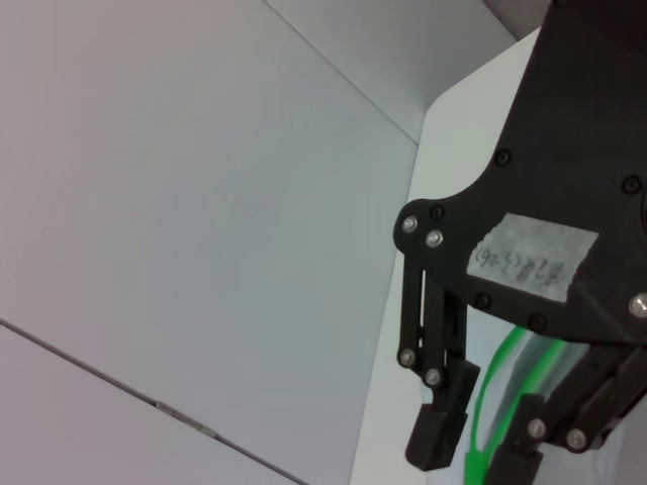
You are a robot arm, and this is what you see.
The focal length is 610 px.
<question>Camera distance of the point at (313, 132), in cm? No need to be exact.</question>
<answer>Roughly 56 centimetres.</answer>
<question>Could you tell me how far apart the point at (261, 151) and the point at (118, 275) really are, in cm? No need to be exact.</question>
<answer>Roughly 17 centimetres.</answer>
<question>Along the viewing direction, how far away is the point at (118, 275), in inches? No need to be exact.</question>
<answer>Roughly 15 inches.</answer>
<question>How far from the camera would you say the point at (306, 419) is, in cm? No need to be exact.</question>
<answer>Roughly 45 centimetres.</answer>
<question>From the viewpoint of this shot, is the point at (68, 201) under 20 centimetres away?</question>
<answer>No.</answer>
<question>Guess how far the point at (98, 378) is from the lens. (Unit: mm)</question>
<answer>Roughly 366 millimetres.</answer>
